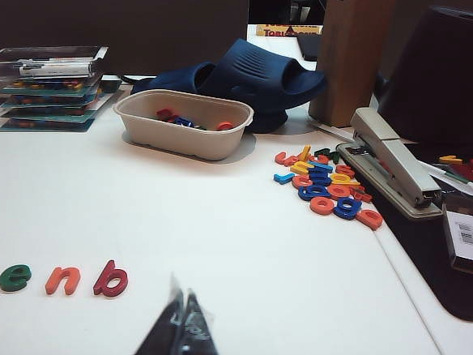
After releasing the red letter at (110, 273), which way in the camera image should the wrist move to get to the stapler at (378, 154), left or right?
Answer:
right
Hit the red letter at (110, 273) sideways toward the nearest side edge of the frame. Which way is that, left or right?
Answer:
left
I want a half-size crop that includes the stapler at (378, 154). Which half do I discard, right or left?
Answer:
left
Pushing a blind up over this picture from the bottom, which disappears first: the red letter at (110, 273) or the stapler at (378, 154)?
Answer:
the red letter
